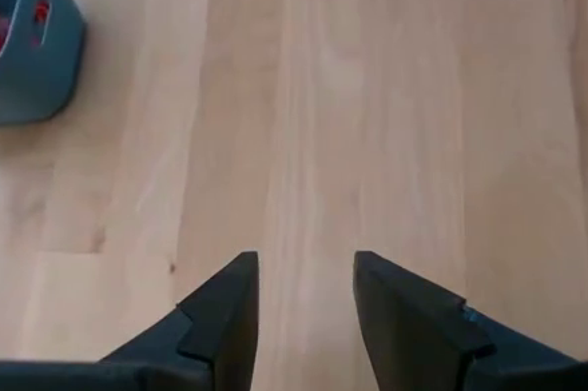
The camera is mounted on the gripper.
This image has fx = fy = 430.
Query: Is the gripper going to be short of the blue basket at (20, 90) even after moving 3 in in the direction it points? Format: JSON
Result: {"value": true}
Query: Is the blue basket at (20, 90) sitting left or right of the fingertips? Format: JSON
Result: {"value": "left"}
